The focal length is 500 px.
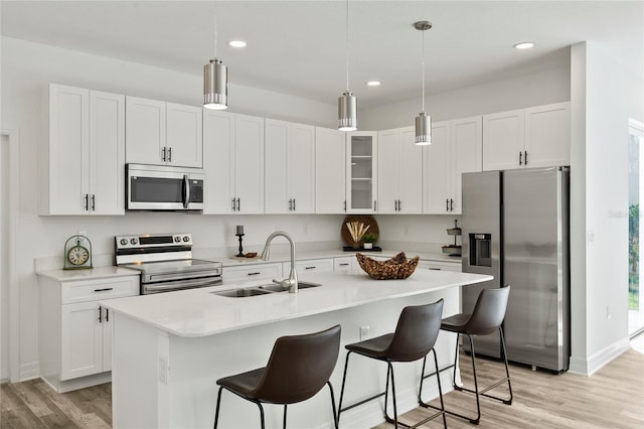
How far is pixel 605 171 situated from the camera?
14.9 feet

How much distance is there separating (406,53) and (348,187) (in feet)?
6.67

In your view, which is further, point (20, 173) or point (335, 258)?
point (335, 258)

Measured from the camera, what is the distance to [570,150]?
14.8ft

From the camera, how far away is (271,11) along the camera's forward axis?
3486 mm

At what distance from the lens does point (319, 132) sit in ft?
19.1

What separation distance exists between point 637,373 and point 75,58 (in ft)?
18.0

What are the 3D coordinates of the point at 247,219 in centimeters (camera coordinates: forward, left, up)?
(557, 83, -5)

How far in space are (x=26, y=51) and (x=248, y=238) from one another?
269 centimetres

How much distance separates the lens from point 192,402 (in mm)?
2369

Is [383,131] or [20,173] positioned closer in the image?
[20,173]

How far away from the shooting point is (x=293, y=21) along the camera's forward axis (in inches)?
144

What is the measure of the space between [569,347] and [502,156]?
6.12ft

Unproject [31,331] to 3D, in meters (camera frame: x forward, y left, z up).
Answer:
(4.13, 2.39, -0.96)

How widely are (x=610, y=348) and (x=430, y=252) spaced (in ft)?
6.85

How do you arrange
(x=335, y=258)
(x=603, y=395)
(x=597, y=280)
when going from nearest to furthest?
(x=603, y=395) → (x=597, y=280) → (x=335, y=258)

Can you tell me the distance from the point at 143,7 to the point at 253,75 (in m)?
1.73

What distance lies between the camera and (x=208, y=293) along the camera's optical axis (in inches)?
116

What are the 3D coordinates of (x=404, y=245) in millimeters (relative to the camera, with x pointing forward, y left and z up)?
(6281, -1025, -383)

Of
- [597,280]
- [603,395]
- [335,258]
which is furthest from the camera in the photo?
[335,258]

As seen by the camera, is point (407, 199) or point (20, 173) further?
point (407, 199)

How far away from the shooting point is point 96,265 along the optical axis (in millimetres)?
4430

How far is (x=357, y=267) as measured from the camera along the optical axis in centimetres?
592
